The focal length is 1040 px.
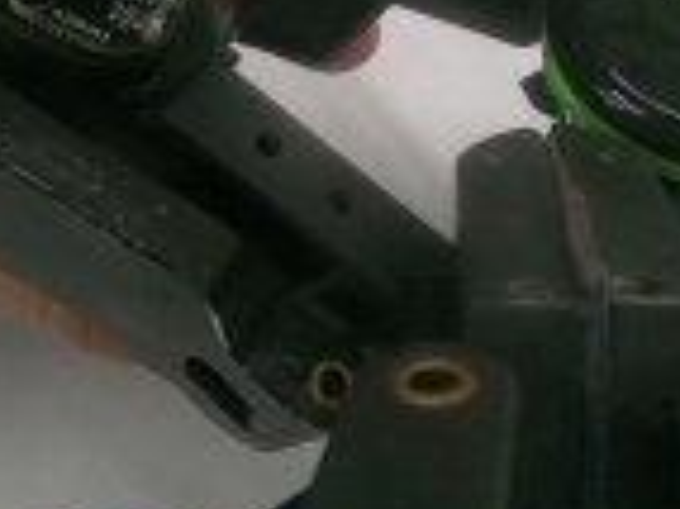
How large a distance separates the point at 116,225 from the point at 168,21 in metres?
0.018

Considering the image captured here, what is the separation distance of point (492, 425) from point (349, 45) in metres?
0.103

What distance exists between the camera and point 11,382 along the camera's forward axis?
0.724ft

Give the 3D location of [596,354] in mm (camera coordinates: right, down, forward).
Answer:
(22, 9, 89)

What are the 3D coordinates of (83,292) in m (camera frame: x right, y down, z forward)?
(-0.022, 0.003, 0.093)

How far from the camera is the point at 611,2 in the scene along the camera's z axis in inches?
4.05

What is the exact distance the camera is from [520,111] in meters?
0.227

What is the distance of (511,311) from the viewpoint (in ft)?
0.297

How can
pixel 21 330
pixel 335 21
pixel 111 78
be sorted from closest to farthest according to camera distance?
pixel 111 78 < pixel 335 21 < pixel 21 330

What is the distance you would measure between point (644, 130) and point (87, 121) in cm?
5.1

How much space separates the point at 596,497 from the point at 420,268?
2.6cm

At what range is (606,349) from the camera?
0.290 ft

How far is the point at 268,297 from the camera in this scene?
0.295ft

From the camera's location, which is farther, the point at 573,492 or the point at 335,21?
the point at 335,21

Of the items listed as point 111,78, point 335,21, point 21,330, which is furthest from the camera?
point 21,330

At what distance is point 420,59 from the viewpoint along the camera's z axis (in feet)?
0.782

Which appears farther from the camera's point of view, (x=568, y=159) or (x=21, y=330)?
(x=21, y=330)

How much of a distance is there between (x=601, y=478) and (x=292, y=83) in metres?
0.165

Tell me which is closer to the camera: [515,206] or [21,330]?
[515,206]

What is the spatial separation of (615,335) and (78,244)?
45 mm

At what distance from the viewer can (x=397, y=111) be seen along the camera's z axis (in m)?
0.233

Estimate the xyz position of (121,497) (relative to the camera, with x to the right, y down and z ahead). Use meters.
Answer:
(-0.040, 0.045, 0.205)

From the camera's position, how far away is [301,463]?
20.0cm
